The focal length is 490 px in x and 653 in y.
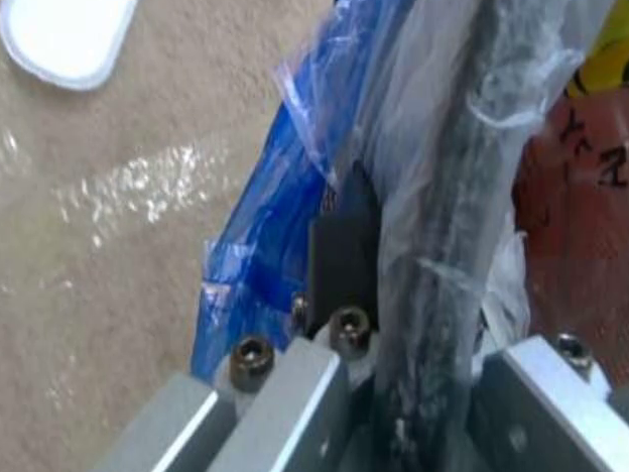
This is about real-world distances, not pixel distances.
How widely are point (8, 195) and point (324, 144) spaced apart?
311 mm

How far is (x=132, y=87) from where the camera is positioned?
419mm

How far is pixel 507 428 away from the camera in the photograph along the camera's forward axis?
0.278 ft

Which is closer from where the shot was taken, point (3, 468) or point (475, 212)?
point (475, 212)

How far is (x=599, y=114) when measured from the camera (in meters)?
0.189

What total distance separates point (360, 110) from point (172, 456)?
0.305ft

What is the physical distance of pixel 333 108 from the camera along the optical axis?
0.146 metres

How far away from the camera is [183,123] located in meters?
0.440

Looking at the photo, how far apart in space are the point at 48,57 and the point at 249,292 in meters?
0.316

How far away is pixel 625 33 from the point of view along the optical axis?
0.166 m

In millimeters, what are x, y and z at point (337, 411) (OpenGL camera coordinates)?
(4, -23, -87)

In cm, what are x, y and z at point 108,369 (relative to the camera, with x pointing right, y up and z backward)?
(-15.6, -7.5, -38.3)

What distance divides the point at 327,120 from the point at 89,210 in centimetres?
30.2

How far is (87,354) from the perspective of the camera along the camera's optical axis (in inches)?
14.83

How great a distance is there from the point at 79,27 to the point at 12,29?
4.6 centimetres

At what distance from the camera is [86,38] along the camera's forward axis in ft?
1.306

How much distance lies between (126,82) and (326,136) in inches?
12.78

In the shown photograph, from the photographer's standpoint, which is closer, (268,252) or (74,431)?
(268,252)

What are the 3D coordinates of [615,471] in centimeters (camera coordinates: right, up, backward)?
(3.9, -2.3, -6.4)

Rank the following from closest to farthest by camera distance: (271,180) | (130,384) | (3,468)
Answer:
1. (271,180)
2. (3,468)
3. (130,384)

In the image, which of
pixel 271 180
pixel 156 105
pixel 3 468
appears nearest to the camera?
pixel 271 180

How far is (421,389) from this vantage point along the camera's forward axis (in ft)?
0.277
